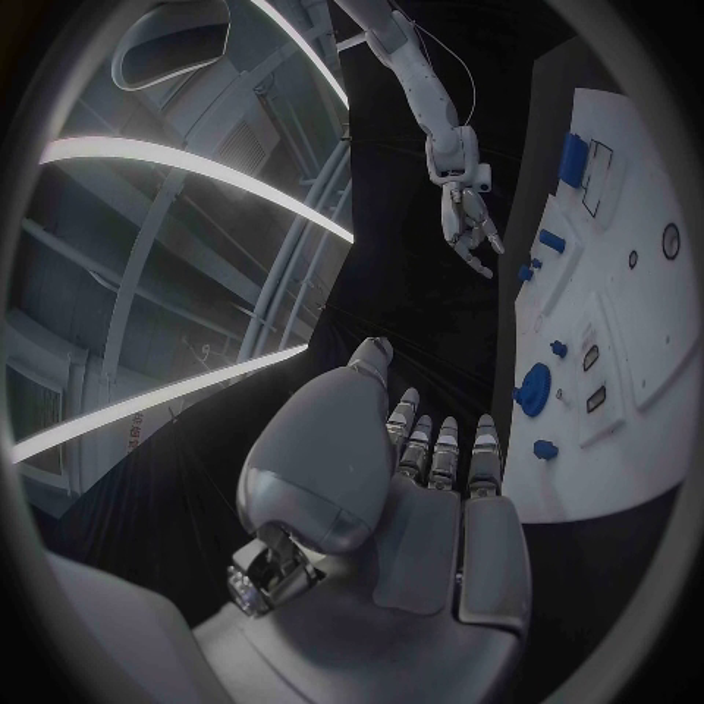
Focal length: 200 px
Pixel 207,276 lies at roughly 1.84 m from the camera.
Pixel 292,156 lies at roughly 2.34 m from the camera.
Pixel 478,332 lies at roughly 1.00 m from the camera.
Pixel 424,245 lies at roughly 1.23 m from the camera.
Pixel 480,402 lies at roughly 0.88 m from the camera.
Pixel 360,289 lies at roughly 1.47 m from the camera.
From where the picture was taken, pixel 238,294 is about 2.15 m away.
